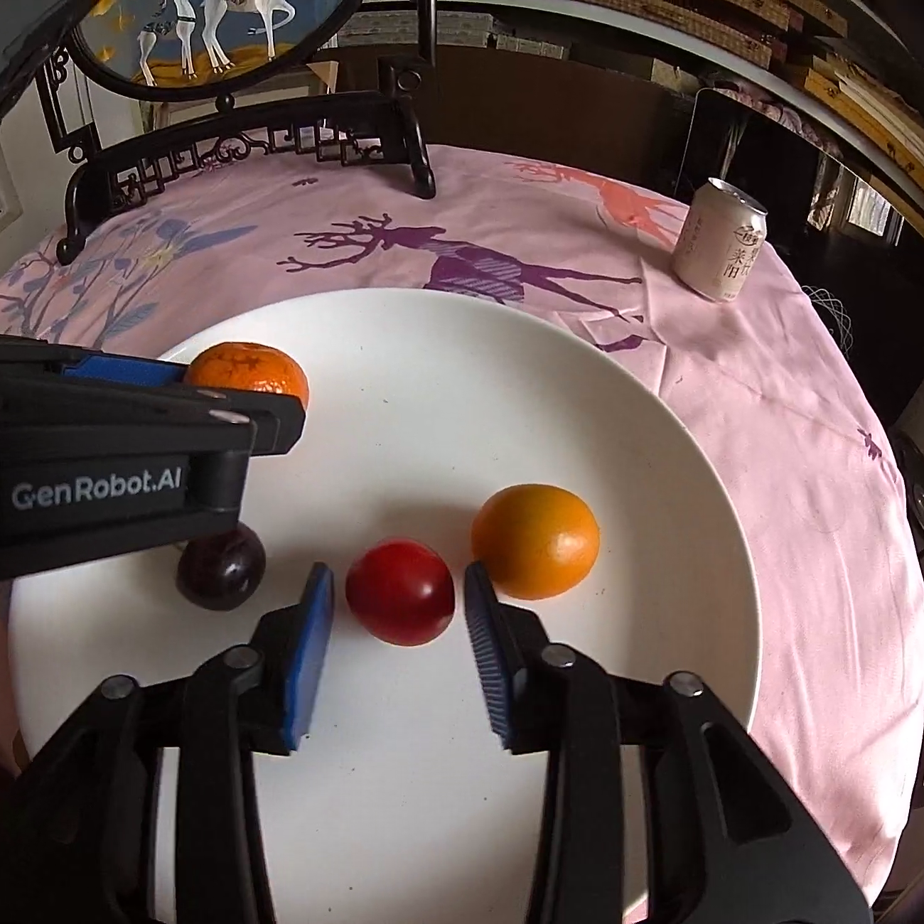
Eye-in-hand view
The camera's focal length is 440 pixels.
Operator: What's the red cherry tomato near 398,588's width? Use a full sentence.
Robot: To grasp the red cherry tomato near 398,588, the gripper must open about 1.1 in.
Operator: I need to know which of the white plate and the drink can is farther from the camera. Use a full sentence.
Robot: Of the two, the white plate and the drink can, the farther is the drink can.
Operator: Need depth of the small orange fruit near 536,537 from the camera. Use a full sentence.
Robot: Relative to the camera, the small orange fruit near 536,537 sits at a depth of 4.6 in.
Operator: Where along the depth axis is the red cherry tomato near 398,588, counting from the camera? Use a full sentence.
Robot: The red cherry tomato near 398,588 lies at roughly 4.4 in from the camera.
